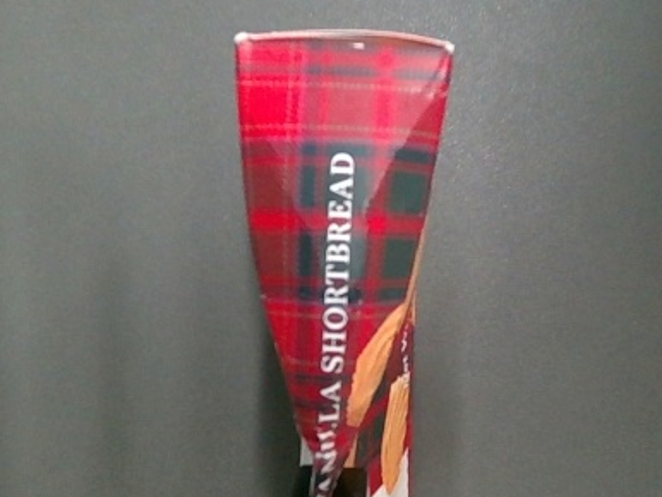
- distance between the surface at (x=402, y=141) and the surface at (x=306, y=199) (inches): 0.8
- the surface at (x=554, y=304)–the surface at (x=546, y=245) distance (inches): 0.8
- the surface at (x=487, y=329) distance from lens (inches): 9.3
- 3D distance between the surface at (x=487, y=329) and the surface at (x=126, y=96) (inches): 5.9
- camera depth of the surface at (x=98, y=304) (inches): 9.5
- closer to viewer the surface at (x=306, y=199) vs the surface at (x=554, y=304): surface at (x=306, y=199)
